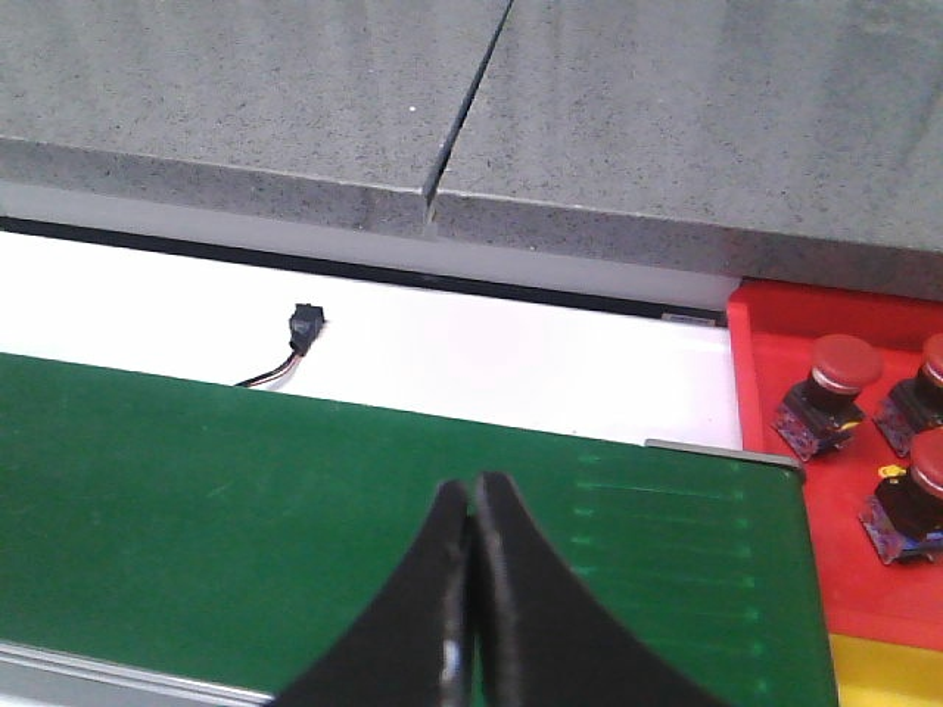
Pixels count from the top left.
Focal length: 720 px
<question>Panning which way, left or right, would bring the red tray seen at (x=878, y=603) through the centre of the view before it exits?</question>
<answer>right</answer>
<question>If x were measured rightward from the left edge, which of the red button seen at (x=846, y=360) and the image centre would have the higher x, the object or the centre?</question>
<answer>the object</answer>
